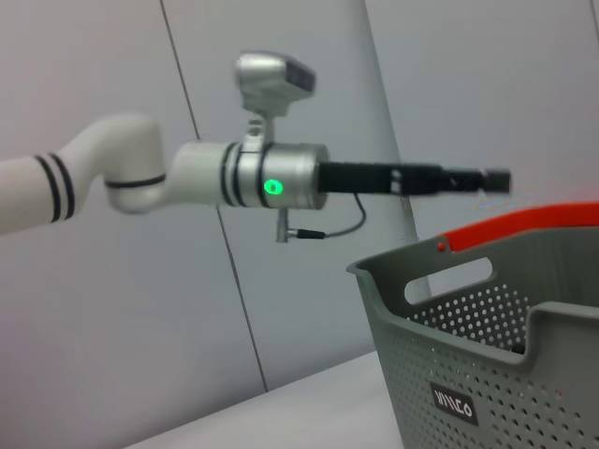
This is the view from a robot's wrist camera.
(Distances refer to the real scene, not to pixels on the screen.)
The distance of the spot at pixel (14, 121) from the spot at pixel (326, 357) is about 56.2 cm.
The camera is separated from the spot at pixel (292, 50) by 86.8 cm.
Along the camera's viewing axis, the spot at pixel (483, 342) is 62.8 cm out.
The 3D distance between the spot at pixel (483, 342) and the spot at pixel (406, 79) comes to 40.9 cm.
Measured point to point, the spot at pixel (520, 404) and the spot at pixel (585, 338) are 8.2 cm apart.
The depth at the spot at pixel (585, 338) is 28.7 cm.
